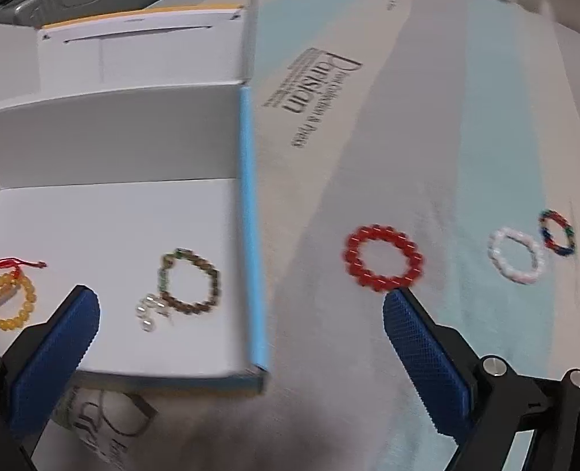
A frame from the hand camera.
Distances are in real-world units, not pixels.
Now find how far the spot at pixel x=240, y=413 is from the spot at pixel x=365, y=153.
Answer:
About 31.0 cm.
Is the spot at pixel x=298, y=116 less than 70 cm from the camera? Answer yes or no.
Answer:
Yes
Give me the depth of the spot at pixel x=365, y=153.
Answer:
That's 40.6 cm.
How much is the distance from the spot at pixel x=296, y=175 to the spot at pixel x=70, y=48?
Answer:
~40.6 cm
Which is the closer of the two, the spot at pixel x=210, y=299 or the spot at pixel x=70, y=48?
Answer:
It's the spot at pixel x=210, y=299.
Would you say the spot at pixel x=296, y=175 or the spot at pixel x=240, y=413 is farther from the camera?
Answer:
The spot at pixel x=296, y=175, I'd say.
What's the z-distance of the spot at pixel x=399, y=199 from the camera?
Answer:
Close to 37.0 cm.
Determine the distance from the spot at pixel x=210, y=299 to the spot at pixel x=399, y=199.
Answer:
Roughly 22.2 cm in a straight line.
